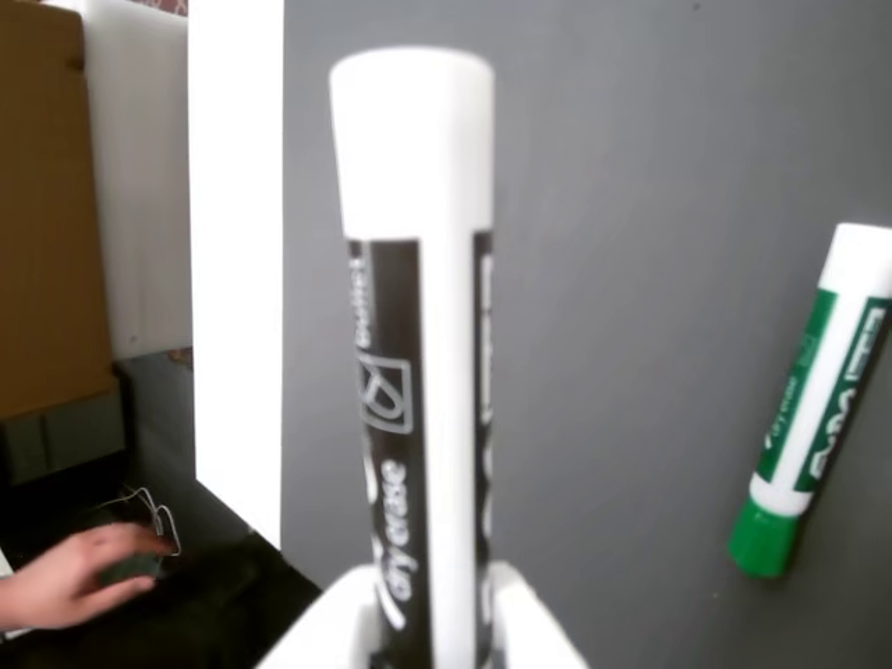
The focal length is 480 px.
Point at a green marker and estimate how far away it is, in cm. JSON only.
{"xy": [853, 300], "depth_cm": 12.3}
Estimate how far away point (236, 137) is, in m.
0.326
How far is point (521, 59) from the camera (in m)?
0.191
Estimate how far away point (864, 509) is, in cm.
14.6
